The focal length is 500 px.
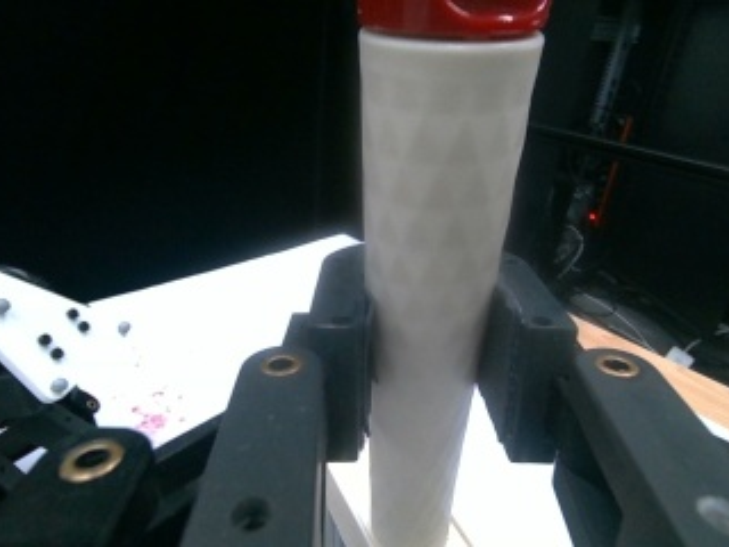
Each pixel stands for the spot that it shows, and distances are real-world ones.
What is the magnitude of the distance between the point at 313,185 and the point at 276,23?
434 mm

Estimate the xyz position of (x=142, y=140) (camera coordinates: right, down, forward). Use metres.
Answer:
(-0.469, -0.282, 1.059)

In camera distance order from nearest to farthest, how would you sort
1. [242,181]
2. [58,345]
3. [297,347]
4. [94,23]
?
[297,347] < [58,345] < [94,23] < [242,181]

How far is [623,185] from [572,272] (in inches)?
14.14

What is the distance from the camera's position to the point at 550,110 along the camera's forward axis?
1434 mm

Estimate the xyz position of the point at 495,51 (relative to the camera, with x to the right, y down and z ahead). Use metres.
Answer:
(0.017, -0.028, 0.062)

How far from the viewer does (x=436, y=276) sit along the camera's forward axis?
0.08 metres

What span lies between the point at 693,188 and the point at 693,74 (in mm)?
386

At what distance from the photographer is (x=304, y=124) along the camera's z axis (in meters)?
1.35

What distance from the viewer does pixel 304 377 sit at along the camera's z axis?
6.9 centimetres

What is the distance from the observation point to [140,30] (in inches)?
38.56

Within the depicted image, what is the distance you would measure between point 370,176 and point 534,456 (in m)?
0.05

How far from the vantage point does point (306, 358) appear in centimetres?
7.3

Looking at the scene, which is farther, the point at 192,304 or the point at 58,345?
the point at 192,304

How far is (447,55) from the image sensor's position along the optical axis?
0.06 meters

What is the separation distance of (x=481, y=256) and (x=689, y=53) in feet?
6.41

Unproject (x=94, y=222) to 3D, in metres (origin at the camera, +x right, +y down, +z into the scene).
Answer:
(-0.563, -0.107, 1.049)

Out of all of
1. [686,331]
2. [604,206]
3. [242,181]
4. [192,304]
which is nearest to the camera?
[192,304]

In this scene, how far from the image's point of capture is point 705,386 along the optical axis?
1.461ft

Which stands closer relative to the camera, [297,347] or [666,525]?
[666,525]

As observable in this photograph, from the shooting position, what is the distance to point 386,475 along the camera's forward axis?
0.11 m

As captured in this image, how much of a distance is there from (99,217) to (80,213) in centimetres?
3.7

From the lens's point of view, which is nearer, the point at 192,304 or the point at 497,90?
the point at 497,90
